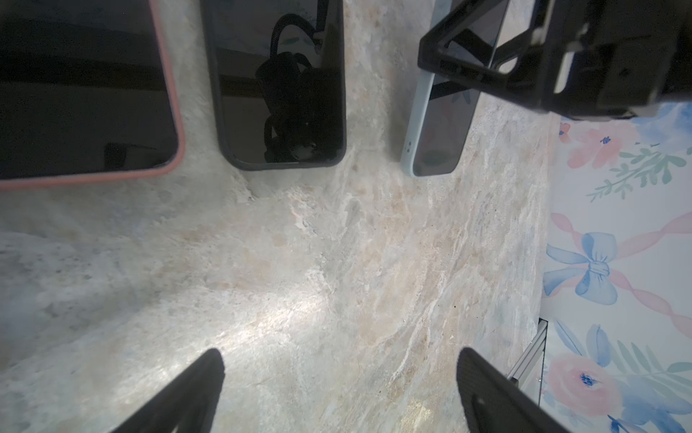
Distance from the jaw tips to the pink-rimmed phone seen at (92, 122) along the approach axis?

32 mm.

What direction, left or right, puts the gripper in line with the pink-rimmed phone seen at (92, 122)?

Left.

